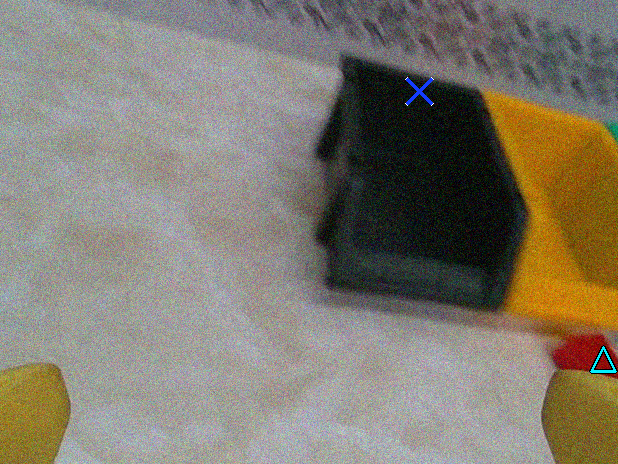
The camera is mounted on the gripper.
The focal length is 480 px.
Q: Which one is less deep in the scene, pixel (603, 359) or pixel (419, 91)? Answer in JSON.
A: {"result": "pixel (603, 359)"}
